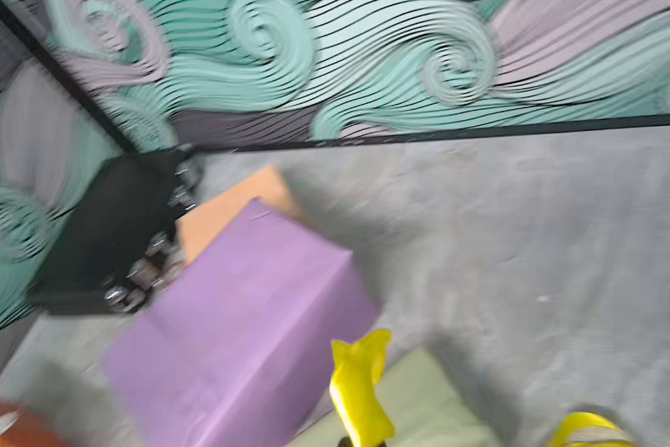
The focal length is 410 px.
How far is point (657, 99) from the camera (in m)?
0.561
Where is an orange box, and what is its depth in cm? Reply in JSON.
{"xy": [268, 181], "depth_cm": 60.4}
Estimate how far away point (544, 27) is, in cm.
53.2
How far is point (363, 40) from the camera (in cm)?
60.7
